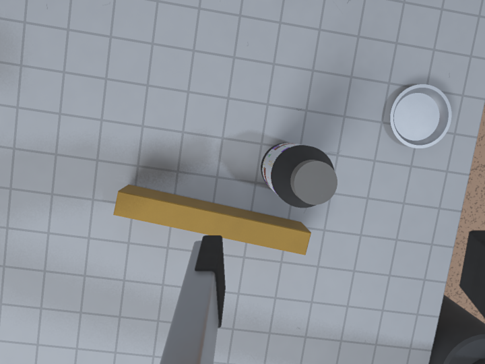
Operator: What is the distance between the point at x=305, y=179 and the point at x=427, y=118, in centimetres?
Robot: 19.2 centimeters
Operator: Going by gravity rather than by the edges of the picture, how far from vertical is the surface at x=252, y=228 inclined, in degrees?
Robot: 90°
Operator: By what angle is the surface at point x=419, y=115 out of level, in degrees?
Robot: 0°
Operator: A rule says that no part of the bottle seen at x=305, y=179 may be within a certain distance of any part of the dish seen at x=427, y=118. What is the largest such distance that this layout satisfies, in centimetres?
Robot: 8.3 centimeters
